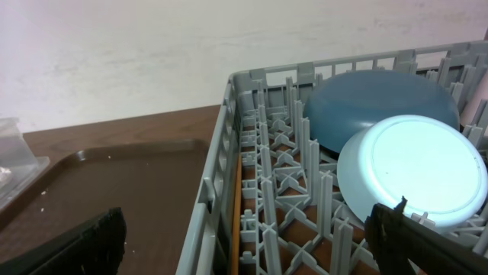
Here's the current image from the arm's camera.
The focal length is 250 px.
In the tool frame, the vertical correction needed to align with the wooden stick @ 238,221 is 13 centimeters down.
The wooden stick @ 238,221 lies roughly 19 centimeters from the fingertips.
